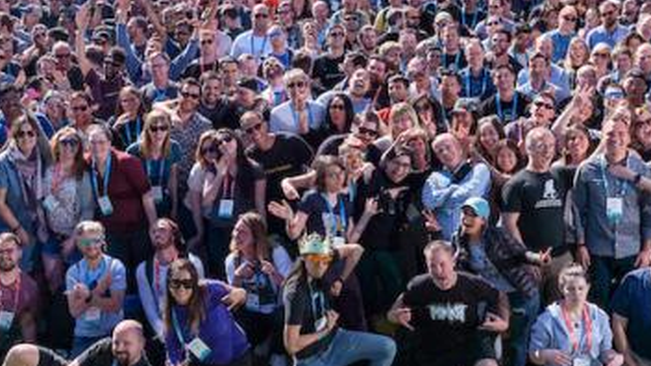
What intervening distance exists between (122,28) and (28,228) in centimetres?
500

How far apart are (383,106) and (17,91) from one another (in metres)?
3.40

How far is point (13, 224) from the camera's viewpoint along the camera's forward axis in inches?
302

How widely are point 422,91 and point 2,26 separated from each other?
5898 mm

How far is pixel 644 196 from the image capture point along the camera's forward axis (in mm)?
7272

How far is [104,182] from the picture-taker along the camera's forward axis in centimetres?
762

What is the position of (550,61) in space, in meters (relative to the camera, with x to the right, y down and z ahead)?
(2.30, -1.24, 10.22)

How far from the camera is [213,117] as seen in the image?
8925 mm

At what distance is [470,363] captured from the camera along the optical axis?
693 cm

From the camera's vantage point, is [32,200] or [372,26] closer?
[32,200]

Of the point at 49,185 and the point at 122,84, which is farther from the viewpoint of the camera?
the point at 122,84

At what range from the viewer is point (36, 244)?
7862 mm

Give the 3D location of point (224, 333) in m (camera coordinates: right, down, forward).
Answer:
(-0.69, 1.03, 6.77)

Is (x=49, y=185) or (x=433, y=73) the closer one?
(x=49, y=185)

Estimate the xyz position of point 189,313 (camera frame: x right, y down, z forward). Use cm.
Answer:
(-91, 88, 668)

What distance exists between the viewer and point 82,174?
7649 millimetres

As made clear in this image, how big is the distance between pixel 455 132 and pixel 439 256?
1.50m

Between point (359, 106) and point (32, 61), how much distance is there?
4.38 meters

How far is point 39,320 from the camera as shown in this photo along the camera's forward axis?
25.0 ft

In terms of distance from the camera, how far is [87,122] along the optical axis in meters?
8.35

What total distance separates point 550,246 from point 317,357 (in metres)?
1.89

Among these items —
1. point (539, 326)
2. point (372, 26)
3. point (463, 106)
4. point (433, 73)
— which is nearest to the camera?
point (539, 326)

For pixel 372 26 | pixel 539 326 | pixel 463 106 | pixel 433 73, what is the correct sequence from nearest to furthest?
pixel 539 326, pixel 463 106, pixel 433 73, pixel 372 26
